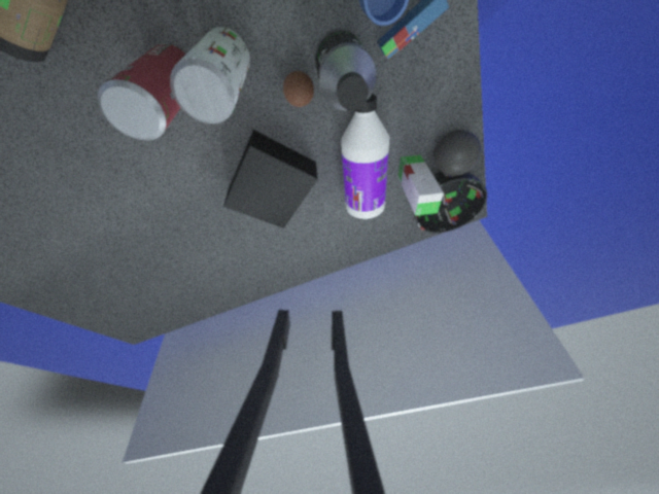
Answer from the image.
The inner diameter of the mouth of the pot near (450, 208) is 12cm.
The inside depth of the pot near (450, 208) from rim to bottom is 5cm.
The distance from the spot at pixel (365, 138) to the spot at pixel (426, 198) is 12cm.
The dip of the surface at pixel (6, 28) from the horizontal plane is 18 degrees.
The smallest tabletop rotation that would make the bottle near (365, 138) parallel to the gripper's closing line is 84 degrees.
